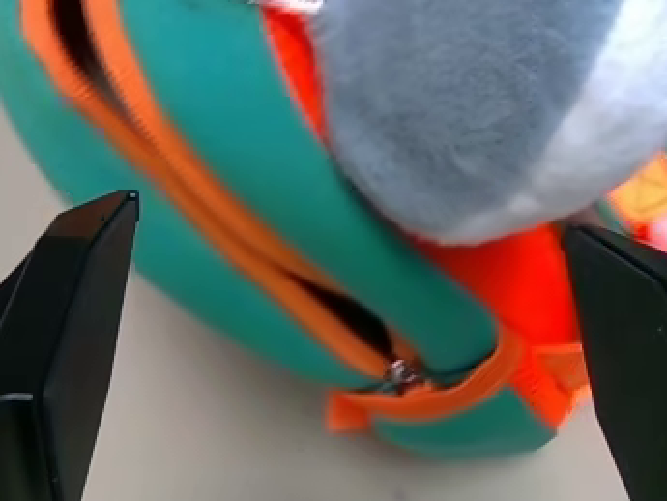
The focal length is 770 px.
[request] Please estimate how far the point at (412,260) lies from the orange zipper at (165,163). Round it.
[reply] 6 cm
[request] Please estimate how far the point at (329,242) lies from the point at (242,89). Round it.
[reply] 4 cm
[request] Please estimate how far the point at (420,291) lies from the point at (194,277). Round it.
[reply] 6 cm
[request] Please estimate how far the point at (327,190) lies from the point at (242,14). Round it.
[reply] 4 cm
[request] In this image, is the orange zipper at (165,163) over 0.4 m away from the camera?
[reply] nope
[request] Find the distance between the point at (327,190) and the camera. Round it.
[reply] 16 cm
